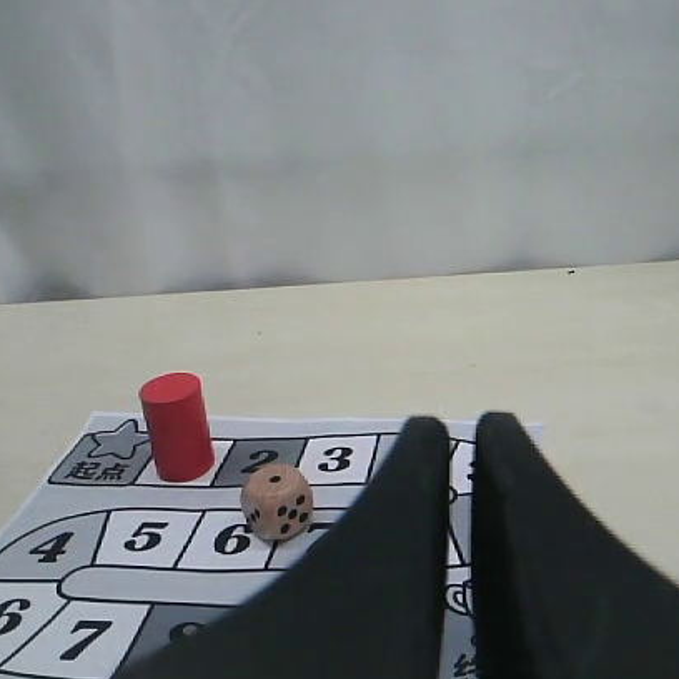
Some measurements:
Let's figure out how wide the die is. Reply in plain English.
=> Probably around 0.035 meters.
